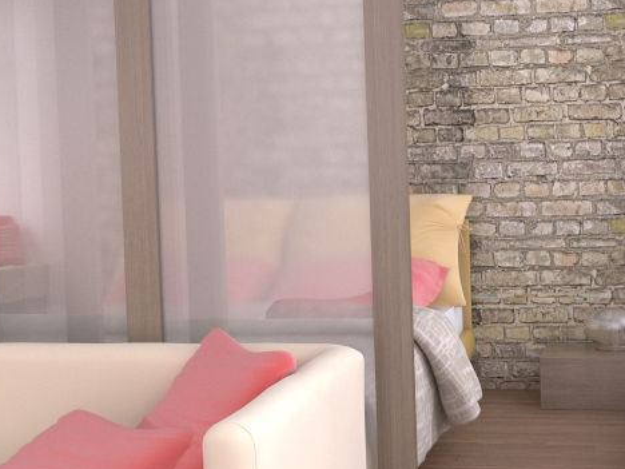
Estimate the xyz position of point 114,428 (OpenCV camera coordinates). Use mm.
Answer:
(-444, 436, 2741)

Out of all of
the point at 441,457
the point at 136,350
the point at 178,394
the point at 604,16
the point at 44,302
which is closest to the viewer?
the point at 178,394

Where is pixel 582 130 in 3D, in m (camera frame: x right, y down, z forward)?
(1.32, -0.51, 5.71)

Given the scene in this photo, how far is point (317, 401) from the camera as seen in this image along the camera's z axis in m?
2.56

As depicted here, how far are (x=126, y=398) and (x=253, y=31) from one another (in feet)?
3.33

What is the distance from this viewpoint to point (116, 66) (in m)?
3.28

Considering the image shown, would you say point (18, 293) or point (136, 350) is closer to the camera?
point (136, 350)

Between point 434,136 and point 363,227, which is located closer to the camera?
point 363,227

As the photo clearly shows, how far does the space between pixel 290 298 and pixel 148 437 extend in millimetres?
713

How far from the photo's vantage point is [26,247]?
137 inches

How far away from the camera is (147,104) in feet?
10.7

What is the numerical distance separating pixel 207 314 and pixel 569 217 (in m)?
2.94

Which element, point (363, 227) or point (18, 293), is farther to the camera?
point (18, 293)

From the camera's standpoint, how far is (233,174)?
3229mm

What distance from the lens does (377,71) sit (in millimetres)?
3081

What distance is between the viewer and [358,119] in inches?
123

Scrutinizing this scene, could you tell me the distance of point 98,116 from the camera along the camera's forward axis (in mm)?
3378

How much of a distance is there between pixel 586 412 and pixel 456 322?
739mm

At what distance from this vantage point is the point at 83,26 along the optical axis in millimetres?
3369

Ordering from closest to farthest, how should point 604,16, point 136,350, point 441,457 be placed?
1. point 136,350
2. point 441,457
3. point 604,16

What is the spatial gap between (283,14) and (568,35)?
2.89 metres

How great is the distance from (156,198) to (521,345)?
3.05 m

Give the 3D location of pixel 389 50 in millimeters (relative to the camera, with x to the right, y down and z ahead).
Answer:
(200, -481, 3067)
